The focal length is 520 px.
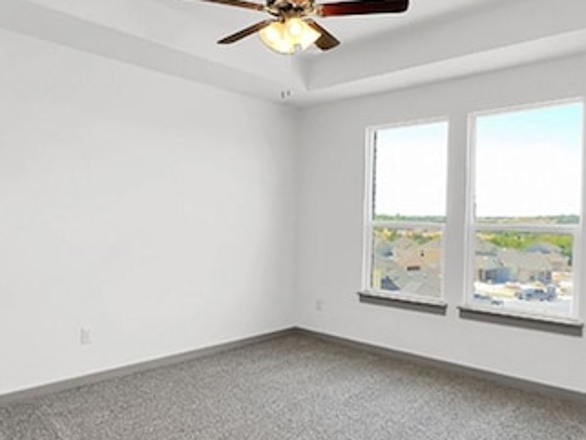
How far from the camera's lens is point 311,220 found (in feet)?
18.5

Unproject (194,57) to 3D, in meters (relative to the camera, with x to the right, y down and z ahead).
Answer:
(-0.76, -1.23, 3.92)

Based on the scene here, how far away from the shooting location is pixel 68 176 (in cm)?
373

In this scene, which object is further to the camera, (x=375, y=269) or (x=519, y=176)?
(x=375, y=269)

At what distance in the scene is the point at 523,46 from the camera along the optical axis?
3.76m

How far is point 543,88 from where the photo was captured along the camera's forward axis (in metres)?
4.13

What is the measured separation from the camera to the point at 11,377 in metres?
3.40

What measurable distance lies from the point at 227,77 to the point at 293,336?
2752 mm

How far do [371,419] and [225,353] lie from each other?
1.82m

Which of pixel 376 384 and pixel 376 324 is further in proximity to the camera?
pixel 376 324

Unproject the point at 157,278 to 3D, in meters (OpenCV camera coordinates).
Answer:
(-1.16, 0.50, 4.36)

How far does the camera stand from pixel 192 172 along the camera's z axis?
15.3ft

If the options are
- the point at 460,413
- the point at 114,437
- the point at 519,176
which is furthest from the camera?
the point at 519,176

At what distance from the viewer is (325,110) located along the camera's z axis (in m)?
5.51

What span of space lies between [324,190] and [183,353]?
2.19 m

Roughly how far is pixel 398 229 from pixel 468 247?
693mm

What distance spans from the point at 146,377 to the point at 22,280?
49.0 inches

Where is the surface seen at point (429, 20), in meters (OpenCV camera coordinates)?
(1.00, -1.48, 4.03)

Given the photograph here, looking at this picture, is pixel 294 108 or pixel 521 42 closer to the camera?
pixel 521 42

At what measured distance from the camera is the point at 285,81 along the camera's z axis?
470 centimetres

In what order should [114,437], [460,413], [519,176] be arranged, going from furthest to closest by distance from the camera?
1. [519,176]
2. [460,413]
3. [114,437]

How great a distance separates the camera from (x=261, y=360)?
467 cm

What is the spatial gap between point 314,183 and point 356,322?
1500mm
